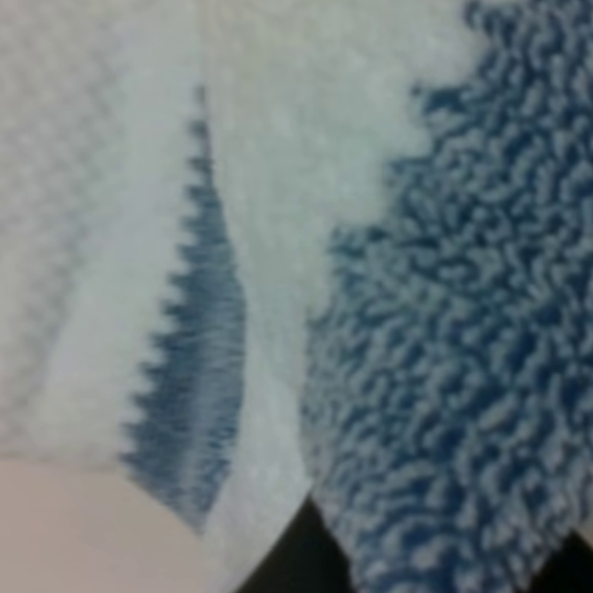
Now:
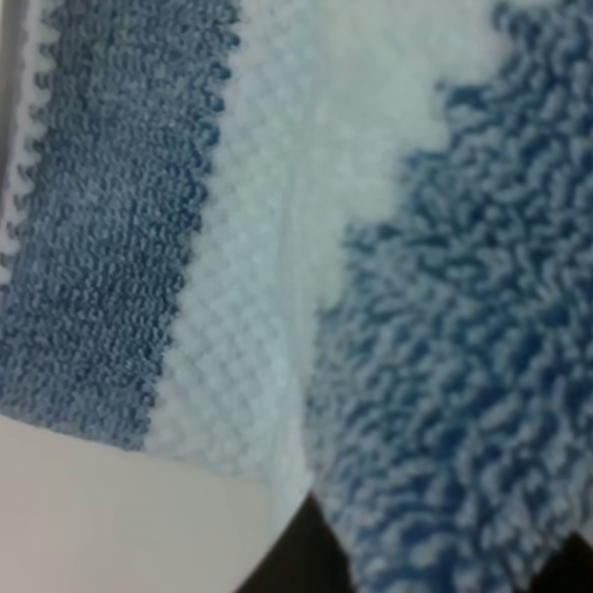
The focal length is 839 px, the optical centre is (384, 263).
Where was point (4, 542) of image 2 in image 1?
out of view
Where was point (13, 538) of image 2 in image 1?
out of view
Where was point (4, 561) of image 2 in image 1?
out of view
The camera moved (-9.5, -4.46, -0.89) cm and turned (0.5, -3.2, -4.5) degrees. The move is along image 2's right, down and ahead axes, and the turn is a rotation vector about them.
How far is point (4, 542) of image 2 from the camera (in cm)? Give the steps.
Match in image 1: out of view, so can't triangulate
Estimated depth ≈ 27.6 cm
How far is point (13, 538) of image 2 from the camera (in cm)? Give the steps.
Match in image 1: out of view, so can't triangulate
Estimated depth ≈ 27.6 cm
